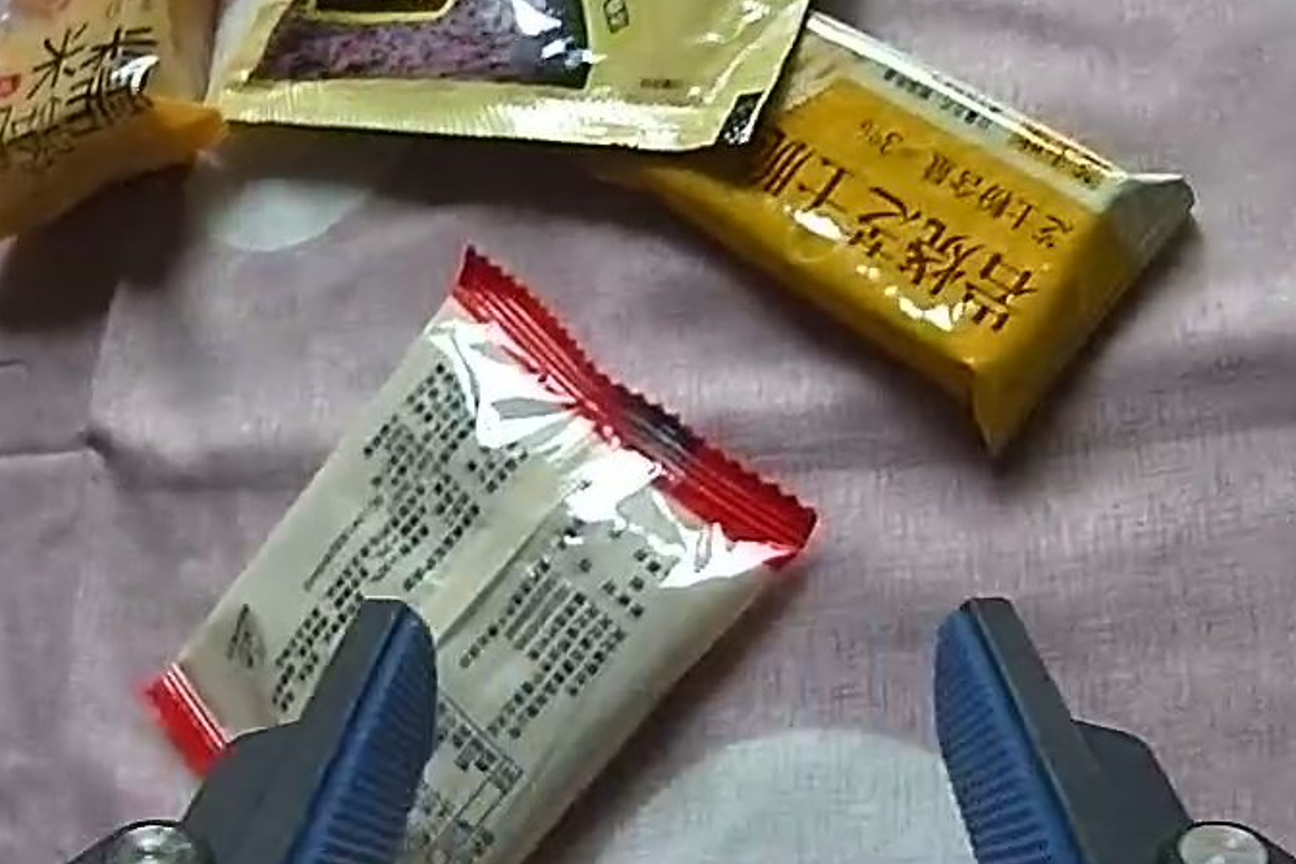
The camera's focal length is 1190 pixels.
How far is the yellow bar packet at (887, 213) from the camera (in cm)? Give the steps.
Real size ≈ 3.7 cm
Edge pixels: (819, 309), (976, 91)
Apparent size = √((976 − 819)² + (309 − 91)²) = 269 px
Depth = focal length × real size / apparent size = 1190 × 3.7 / 269 = 16.4 cm
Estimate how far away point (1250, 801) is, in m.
0.123
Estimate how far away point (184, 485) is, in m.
0.203
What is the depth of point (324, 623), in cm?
17.6
